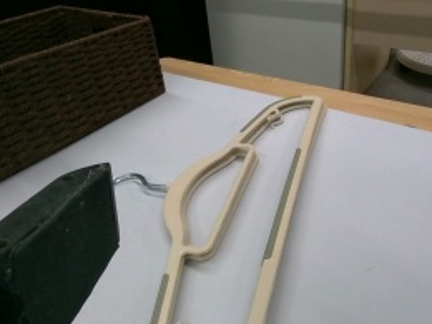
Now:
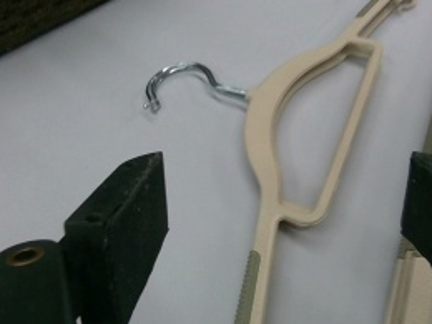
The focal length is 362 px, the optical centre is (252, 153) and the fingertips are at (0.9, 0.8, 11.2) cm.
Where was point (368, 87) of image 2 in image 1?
[243, 171]
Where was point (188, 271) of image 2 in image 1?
[121, 296]
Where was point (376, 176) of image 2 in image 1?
[251, 224]
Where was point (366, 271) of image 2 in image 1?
[241, 279]
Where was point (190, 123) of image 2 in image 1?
[128, 210]
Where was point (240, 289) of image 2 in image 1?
[155, 299]
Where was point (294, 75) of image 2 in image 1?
[199, 169]
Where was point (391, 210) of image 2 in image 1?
[259, 242]
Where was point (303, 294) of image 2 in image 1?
[200, 300]
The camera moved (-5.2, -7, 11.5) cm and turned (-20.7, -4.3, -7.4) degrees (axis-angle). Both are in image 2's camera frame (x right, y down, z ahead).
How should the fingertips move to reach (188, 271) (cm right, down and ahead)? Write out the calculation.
Same point in image 1: (121, 296)
Lens distortion: small
Without the rotation = (121, 296) rotated by (20.7, 4.3, 7.4) degrees = (151, 143)
Disparity in y = 143 − 271 = -128 px
Pixels from centre = 143 − 153 = -10 px
Depth = (focal length × move down − pixels from centre × move ahead) ÷ disparity = (362 × (-7) − (-10) × 11.5) ÷ (-128) = (-2534 − (-115)) ÷ (-128) = -2419 ÷ (-128) = 18.9 cm
Right of the camera = (x − centre x) × depth ÷ focal length = (188 − 252) × 18.9 ÷ 362 = -3.3 cm
Down from the camera = (y − centre y) × depth ÷ focal length = (271 − 153) × 18.9 ÷ 362 = 6.2 cm
Offset = (right, down, depth) − fingertips = (-3.3, 6.2, 18.9) − (0.9, 0.8, 11.2) = (-4.2, 5.4, 7.7) cm
Is that point where the fingertips would close? no
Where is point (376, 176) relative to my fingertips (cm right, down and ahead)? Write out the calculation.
Same point in image 1: (251, 224)
Lens distortion: small
Without the rotation = (251, 224) rotated by (20.7, 4.3, 7.4) degrees = (278, 93)
Disparity in x = 278 − 376 = -98 px
Pixels from centre = 278 − 252 = 26 px
Depth = (focal length × move right − pixels from centre × move ahead) ÷ disparity = (362 × (-5.2) − 26 × 11.5) ÷ (-98) = (-1882.4 − 299) ÷ (-98) = -2181.4 ÷ (-98) = 22.3 cm
Right of the camera = (x − centre x) × depth ÷ focal length = (376 − 252) × 22.3 ÷ 362 = 7.6 cm
Down from the camera = (y − centre y) × depth ÷ focal length = (176 − 153) × 22.3 ÷ 362 = 1.4 cm
Offset = (right, down, depth) − fingertips = (7.6, 1.4, 22.3) − (0.9, 0.8, 11.2) = (6.7, 0.6, 11.1) cm
Is that point where the fingertips would close? no
